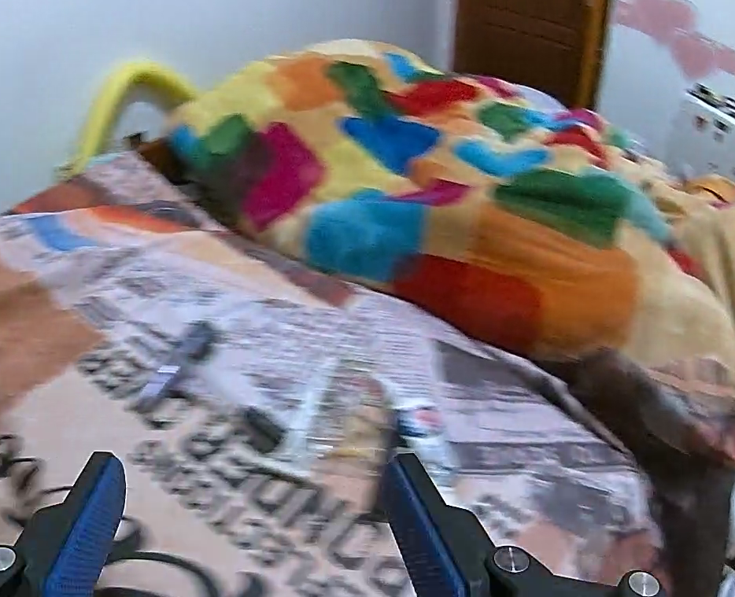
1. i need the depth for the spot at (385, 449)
approx. 0.338 meters
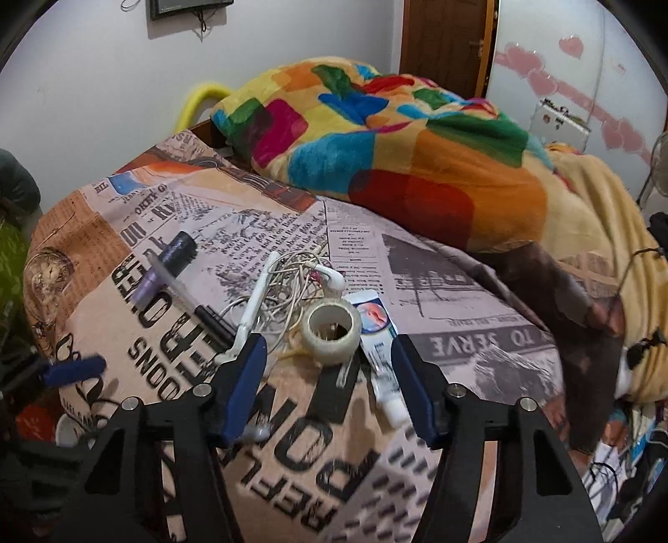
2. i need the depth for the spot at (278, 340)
approx. 0.185 meters
